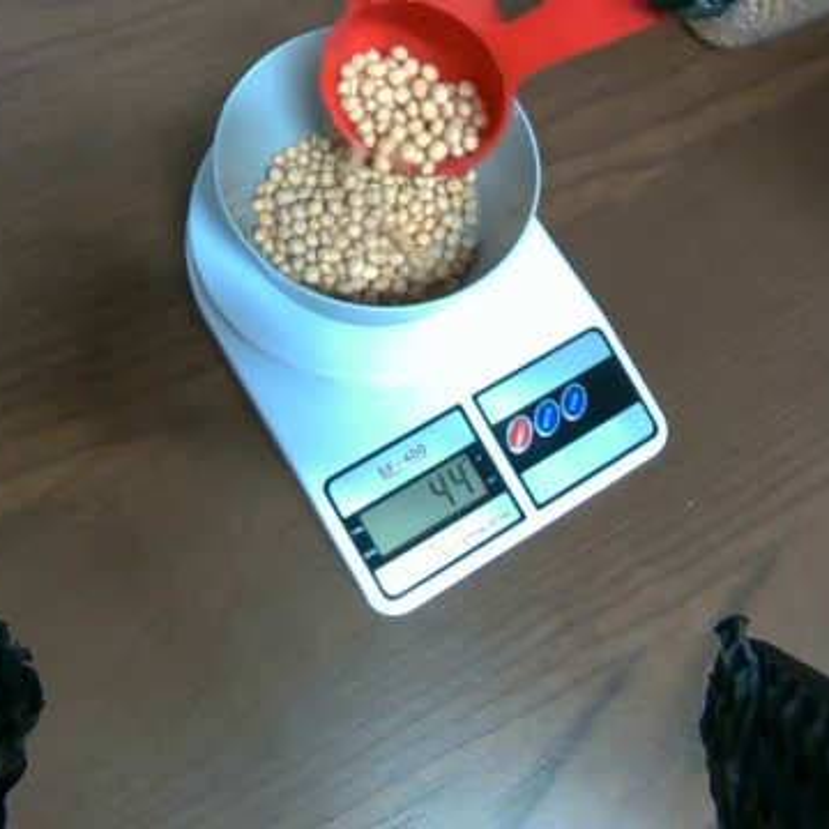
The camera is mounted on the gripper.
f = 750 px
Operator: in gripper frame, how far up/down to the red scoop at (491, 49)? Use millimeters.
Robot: 72 millimeters up
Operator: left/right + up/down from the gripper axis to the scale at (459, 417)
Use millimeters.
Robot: 35 millimeters to the right, 68 millimeters down
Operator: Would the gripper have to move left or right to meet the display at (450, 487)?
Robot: right
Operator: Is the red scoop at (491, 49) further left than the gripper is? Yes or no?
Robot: no
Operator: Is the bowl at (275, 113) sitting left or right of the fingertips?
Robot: left
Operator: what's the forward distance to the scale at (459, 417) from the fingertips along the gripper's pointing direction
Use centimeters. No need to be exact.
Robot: roughly 21 centimeters
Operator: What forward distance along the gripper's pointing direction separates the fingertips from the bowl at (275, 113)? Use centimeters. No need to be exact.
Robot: roughly 25 centimeters
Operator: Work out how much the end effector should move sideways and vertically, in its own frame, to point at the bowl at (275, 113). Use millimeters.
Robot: 40 millimeters to the left, 49 millimeters up
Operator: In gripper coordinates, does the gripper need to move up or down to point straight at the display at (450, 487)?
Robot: down
